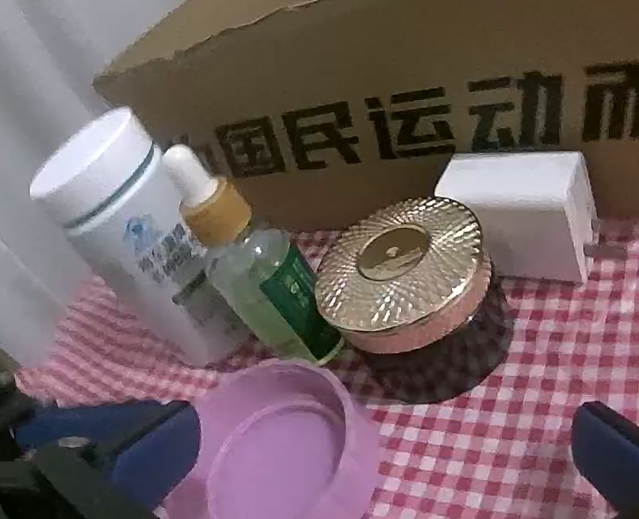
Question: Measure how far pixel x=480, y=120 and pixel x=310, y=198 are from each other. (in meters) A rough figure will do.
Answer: 0.10 m

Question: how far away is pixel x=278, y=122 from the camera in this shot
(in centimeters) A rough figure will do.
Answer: 24 cm

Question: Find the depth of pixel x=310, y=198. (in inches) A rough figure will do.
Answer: 11 in

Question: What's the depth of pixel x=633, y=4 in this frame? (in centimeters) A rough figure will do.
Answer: 14 cm

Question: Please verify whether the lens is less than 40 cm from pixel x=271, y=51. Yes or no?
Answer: yes

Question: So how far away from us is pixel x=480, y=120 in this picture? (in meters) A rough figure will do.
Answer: 0.19 m

